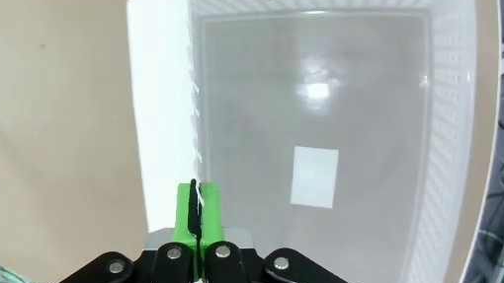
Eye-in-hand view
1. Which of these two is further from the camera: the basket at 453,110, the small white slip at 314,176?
The small white slip.
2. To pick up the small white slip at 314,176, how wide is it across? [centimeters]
3.5 centimeters.
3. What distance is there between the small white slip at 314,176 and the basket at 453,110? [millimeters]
125 millimeters.
